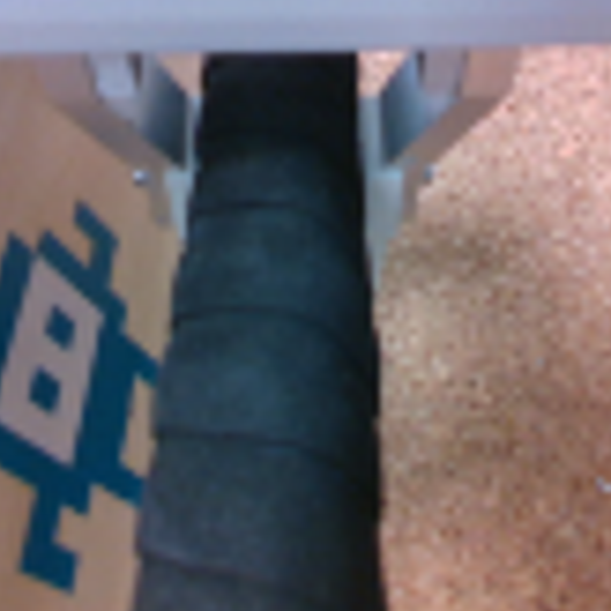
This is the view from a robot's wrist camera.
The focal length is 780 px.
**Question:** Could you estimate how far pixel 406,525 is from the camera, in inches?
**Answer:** Around 8.7 in

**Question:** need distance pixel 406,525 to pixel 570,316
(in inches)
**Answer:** Around 3.2 in

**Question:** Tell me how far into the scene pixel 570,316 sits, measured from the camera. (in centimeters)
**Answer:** Around 24.1 cm

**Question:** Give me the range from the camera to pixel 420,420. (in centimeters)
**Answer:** Around 23.4 cm

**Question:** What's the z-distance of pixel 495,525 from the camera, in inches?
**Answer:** Around 8.4 in

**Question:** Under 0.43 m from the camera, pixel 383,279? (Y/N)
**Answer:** Y

